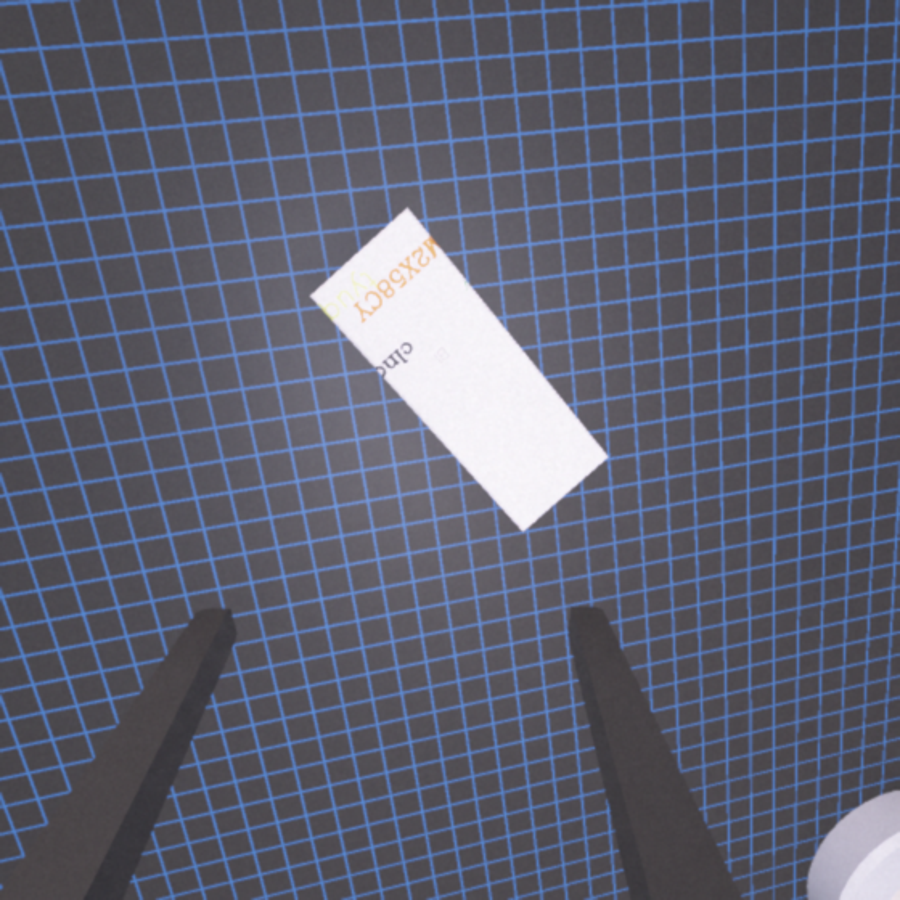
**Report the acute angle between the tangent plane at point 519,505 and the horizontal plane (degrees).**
0

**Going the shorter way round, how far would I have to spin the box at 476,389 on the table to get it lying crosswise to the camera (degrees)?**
49

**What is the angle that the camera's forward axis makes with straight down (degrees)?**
15

